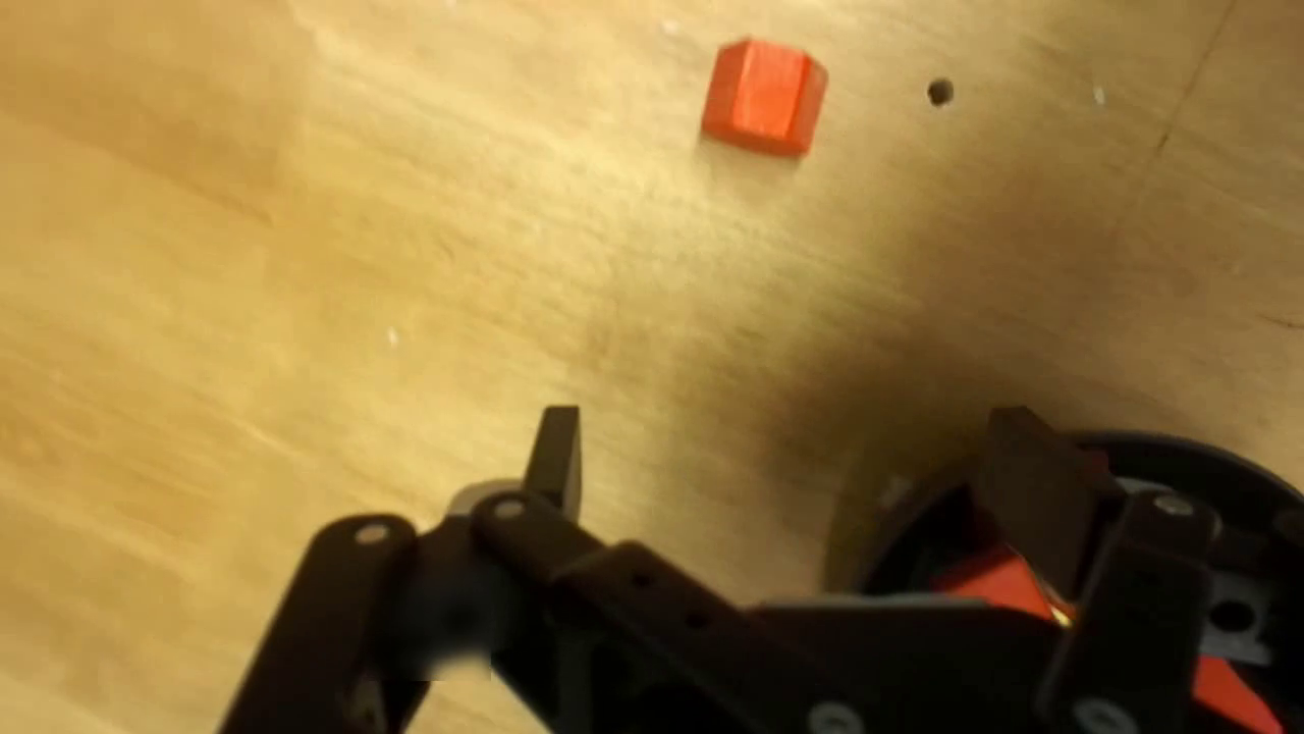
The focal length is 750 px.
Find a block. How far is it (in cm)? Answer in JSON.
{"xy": [764, 101], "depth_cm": 24.6}
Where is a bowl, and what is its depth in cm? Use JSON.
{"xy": [1208, 455], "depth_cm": 22.1}
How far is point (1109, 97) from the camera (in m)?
0.27
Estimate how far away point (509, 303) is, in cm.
29.6
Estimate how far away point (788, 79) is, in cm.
24.4
